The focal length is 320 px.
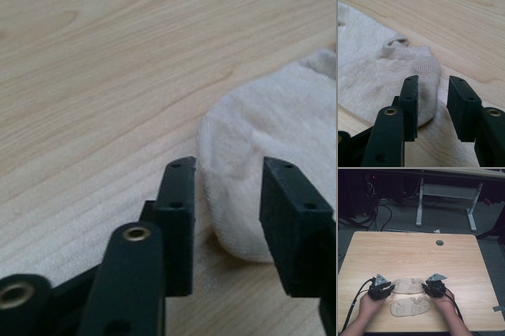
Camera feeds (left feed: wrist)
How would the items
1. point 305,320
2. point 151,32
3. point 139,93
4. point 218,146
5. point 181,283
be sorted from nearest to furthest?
point 181,283, point 305,320, point 218,146, point 139,93, point 151,32

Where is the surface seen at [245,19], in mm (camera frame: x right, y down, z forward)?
(48, -92, 195)

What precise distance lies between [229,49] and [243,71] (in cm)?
1.9

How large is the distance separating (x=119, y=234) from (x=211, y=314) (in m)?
0.056

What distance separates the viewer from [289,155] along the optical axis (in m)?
0.127

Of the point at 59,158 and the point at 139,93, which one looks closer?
the point at 59,158

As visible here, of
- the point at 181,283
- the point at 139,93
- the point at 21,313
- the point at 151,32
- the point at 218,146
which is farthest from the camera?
the point at 151,32

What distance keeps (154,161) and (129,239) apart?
0.239ft

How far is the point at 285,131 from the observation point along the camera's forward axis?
0.135 metres

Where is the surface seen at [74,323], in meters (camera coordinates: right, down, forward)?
(-0.018, 0.030, 0.063)

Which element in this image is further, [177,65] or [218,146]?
[177,65]

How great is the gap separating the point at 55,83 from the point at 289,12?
150 millimetres

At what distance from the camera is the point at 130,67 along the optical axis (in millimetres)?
173

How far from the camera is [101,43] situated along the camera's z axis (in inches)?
7.23

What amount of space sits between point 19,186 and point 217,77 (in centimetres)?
10.7

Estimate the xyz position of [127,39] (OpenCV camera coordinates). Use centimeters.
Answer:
(-2.3, -7.4, 18.6)

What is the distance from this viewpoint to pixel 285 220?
3.01 inches

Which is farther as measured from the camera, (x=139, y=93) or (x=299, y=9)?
(x=299, y=9)

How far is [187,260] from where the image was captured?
0.077 meters

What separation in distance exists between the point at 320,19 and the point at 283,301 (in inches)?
6.89

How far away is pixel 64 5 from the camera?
0.671ft

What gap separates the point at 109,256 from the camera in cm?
6.4

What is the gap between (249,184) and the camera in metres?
0.115
